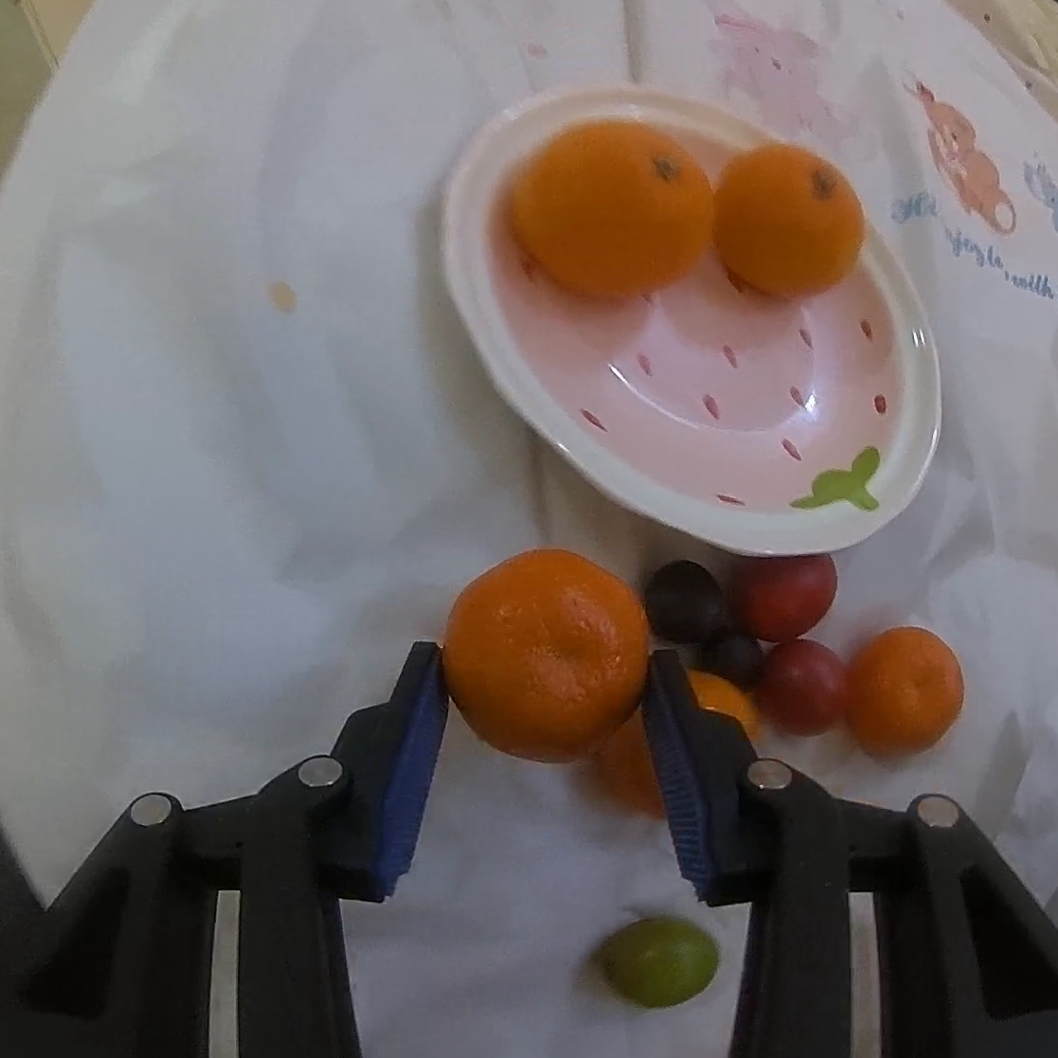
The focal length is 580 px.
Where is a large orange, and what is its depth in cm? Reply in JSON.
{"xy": [546, 640], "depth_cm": 10.5}
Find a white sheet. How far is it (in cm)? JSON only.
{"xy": [205, 508], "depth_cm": 13.1}
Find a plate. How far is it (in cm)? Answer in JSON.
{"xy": [752, 421], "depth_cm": 19.6}
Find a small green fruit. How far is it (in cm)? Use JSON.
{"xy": [657, 960], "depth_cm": 12.3}
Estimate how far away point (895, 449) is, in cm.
18.7
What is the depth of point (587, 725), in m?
0.104
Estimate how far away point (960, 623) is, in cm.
19.6
